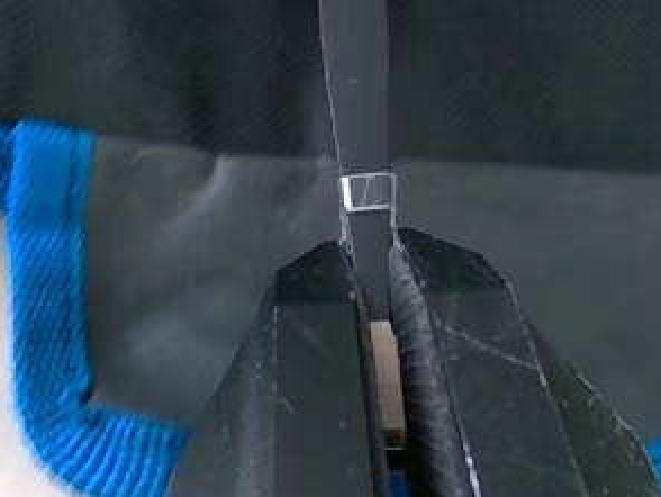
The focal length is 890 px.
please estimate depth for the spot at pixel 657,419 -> 13.3 cm.
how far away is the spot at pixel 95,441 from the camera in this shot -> 10.6 cm.
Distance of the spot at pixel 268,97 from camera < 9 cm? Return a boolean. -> False
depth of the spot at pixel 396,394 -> 8.1 cm.
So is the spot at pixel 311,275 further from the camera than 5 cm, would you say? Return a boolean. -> True
